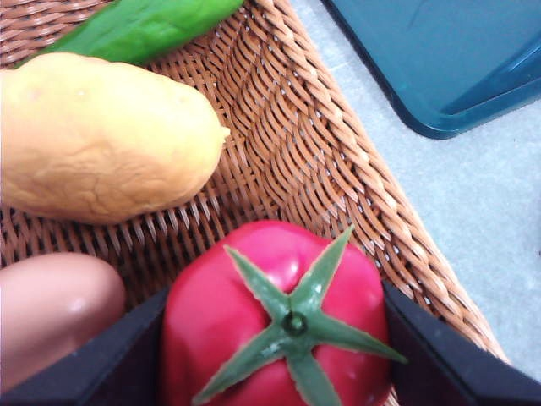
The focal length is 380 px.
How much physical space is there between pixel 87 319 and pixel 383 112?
0.628 feet

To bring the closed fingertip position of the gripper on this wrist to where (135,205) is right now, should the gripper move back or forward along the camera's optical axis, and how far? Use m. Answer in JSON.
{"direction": "forward", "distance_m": 0.024}

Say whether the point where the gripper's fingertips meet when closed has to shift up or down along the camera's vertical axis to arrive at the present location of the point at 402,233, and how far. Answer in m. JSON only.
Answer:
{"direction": "up", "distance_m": 0.019}

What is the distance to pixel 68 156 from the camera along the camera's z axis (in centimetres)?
13.1

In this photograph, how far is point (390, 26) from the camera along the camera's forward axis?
0.257 m

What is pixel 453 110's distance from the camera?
236 millimetres

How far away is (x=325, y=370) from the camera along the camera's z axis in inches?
3.92

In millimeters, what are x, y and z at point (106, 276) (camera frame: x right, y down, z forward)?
(-63, 27, 143)

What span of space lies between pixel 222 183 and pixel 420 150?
11.9cm

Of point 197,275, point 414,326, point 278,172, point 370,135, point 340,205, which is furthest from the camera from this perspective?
point 370,135

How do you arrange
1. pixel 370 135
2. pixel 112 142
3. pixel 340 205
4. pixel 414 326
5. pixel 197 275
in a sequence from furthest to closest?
1. pixel 370 135
2. pixel 340 205
3. pixel 112 142
4. pixel 197 275
5. pixel 414 326

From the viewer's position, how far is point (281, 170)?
0.183 m

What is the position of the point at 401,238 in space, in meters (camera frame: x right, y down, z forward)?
(0.045, 0.012, 0.138)

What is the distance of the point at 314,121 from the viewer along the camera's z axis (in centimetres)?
16.2

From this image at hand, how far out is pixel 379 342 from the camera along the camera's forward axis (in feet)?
0.325

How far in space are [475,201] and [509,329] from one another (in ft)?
0.228

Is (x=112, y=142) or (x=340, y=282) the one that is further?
(x=112, y=142)

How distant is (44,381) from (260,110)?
147mm

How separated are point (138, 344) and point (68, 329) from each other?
5.7cm

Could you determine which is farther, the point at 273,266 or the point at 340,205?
the point at 340,205

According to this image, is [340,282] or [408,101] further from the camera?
[408,101]

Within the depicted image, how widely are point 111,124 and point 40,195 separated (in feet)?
0.120

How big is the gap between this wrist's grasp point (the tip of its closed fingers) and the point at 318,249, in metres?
0.019

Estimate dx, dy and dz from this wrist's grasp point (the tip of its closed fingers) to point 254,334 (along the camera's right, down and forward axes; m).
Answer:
(-0.007, 0.005, -0.023)

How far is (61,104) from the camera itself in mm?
132

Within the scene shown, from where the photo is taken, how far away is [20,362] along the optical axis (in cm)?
12.6

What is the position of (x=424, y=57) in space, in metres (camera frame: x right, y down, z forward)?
(0.096, -0.094, 0.250)
